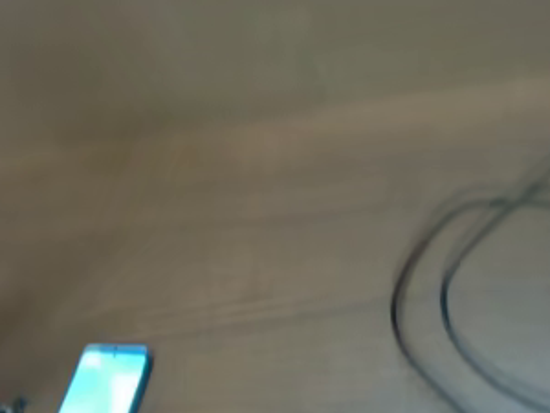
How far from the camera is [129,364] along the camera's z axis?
537 millimetres

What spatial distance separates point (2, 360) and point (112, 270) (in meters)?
0.14

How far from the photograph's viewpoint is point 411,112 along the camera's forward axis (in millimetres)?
633

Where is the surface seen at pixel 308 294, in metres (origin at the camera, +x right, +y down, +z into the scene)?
(0.031, 0.078, 0.529)

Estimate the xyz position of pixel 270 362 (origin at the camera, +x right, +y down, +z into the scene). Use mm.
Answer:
(-3, 131, 498)

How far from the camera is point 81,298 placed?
2.043 ft

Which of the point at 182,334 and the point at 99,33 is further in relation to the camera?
the point at 99,33

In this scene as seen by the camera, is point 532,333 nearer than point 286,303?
Yes

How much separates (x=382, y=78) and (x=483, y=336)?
0.32m

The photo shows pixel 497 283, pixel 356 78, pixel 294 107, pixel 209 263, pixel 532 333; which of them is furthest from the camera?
pixel 294 107

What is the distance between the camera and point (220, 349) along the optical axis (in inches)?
20.59

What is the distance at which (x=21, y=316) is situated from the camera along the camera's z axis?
0.64 m

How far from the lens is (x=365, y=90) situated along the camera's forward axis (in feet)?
2.19

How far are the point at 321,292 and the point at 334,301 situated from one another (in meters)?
0.02

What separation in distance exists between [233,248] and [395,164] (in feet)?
0.60

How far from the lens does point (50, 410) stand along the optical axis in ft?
1.79

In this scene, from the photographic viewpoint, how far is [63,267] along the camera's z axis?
66.4 centimetres

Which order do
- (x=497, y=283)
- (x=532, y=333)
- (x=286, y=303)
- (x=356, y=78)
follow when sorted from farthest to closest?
(x=356, y=78) → (x=286, y=303) → (x=497, y=283) → (x=532, y=333)

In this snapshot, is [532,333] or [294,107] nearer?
[532,333]

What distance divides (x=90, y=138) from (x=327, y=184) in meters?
0.37

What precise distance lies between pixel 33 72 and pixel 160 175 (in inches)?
8.15

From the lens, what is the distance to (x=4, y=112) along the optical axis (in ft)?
2.65

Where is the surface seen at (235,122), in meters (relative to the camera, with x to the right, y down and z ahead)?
(-0.046, -0.102, 0.727)
